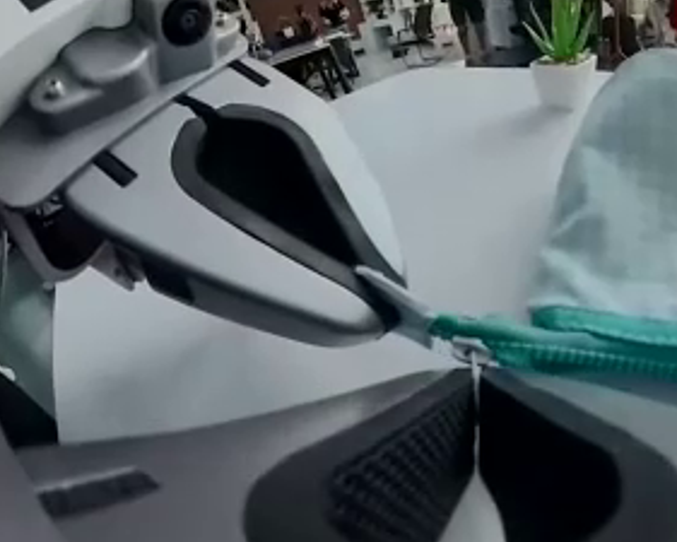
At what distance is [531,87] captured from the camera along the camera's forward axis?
332mm

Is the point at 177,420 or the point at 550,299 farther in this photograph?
the point at 177,420

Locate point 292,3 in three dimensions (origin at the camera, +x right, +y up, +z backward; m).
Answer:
(-0.913, 3.655, -4.479)

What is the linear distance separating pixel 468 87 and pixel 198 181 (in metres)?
0.40

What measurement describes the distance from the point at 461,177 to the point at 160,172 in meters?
0.20

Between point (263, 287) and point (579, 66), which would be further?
point (579, 66)

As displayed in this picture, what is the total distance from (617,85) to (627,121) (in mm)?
30

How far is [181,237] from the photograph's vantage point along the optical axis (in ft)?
0.34

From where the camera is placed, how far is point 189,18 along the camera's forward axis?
0.352 ft

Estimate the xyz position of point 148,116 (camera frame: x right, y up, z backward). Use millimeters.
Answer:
(-65, 46, -114)

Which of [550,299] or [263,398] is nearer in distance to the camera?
[550,299]

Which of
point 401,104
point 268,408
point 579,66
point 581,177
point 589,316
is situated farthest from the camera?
point 401,104

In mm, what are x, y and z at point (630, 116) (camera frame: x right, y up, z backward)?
(139, 72, -127)

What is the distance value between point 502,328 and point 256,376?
11.8cm

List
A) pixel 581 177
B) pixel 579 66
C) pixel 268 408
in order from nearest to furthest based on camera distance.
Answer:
pixel 581 177 → pixel 268 408 → pixel 579 66

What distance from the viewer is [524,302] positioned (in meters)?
0.15

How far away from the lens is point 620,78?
0.14 m

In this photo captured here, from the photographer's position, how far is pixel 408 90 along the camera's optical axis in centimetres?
47.1

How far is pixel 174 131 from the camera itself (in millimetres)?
117

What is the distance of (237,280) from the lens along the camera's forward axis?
103 mm

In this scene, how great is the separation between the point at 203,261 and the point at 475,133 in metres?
0.27

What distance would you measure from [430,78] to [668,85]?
431mm

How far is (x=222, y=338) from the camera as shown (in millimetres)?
214
